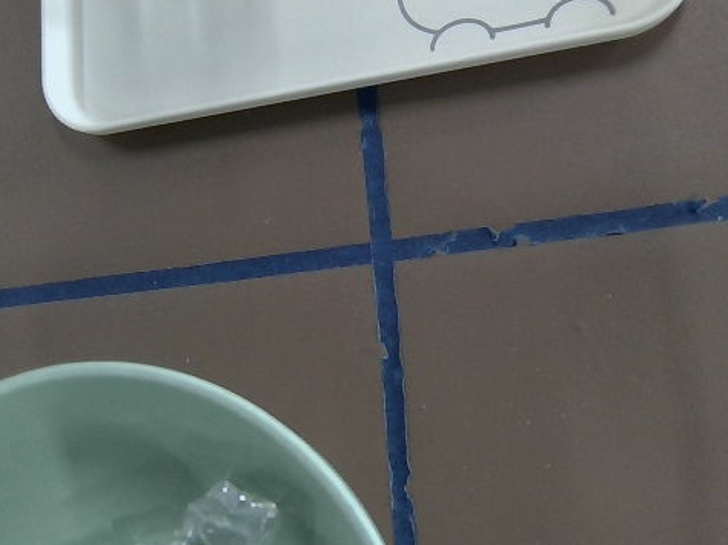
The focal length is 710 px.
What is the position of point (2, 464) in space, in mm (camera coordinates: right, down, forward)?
(-94, 50, 182)

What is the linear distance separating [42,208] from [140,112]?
0.07 m

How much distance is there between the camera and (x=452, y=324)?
0.31 metres

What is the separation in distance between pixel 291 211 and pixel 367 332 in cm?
6.8

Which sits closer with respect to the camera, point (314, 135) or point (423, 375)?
point (423, 375)

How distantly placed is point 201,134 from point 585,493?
0.24 metres

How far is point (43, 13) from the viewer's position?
0.37 m

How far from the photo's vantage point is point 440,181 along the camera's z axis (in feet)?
1.04

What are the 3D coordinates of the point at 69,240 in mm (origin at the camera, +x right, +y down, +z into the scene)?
(-151, -17, 363)

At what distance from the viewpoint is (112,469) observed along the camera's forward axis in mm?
189

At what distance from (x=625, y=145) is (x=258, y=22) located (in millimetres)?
181

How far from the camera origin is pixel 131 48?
36.5 centimetres

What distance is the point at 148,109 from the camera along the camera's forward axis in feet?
1.17

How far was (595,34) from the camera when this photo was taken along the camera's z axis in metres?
0.30

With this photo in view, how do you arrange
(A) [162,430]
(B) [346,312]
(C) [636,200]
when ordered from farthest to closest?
1. (B) [346,312]
2. (C) [636,200]
3. (A) [162,430]

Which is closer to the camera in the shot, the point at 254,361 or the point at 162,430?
the point at 162,430

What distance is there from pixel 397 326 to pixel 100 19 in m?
0.23

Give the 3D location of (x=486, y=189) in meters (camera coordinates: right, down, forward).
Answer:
(0.053, -0.036, 0.312)

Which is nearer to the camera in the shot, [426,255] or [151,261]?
[426,255]

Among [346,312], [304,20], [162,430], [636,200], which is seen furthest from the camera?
[304,20]

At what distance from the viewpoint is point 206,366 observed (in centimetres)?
33.5

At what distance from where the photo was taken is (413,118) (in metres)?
0.32

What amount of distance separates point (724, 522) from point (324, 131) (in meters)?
0.23
